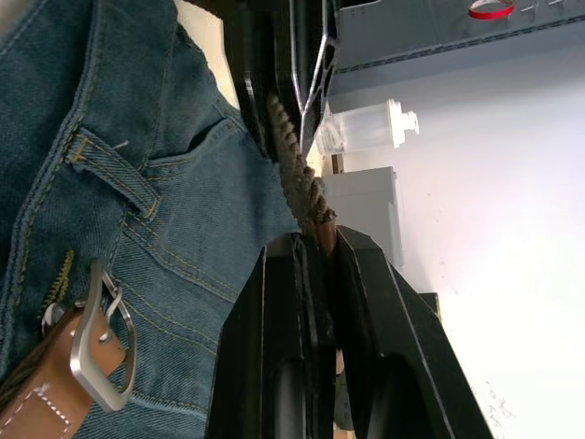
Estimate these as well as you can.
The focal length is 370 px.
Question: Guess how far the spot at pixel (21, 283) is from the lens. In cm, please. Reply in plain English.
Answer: Around 11.3cm.

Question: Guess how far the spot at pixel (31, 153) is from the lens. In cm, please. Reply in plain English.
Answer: Around 12.3cm.

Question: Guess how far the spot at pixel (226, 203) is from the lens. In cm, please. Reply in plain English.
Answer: Around 27.4cm.

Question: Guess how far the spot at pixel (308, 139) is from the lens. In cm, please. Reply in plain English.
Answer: Around 12.7cm.

